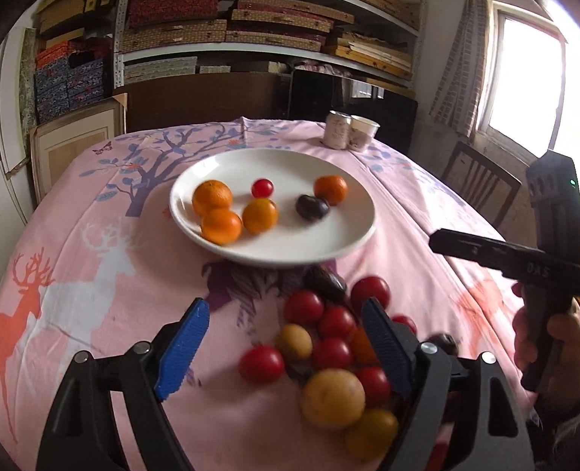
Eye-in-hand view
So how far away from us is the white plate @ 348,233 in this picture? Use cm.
26.7cm
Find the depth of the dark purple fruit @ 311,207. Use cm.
27.2cm
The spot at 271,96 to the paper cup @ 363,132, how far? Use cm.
81.2cm
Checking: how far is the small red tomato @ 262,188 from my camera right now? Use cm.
29.2cm
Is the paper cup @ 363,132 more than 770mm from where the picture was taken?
no
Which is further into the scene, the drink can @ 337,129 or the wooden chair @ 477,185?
the wooden chair
